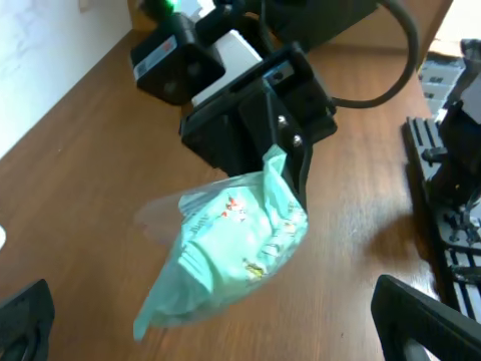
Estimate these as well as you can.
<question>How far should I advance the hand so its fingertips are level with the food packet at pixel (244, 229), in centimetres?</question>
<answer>4.7 centimetres.</answer>
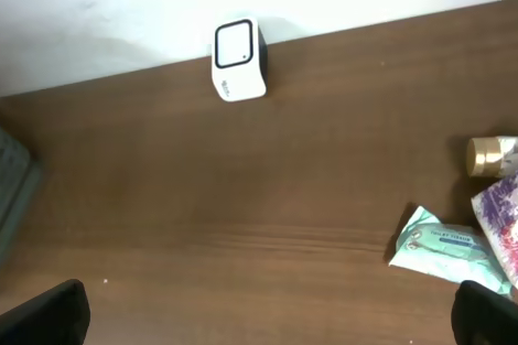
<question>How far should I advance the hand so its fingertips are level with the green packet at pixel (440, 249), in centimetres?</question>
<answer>24.7 centimetres.</answer>
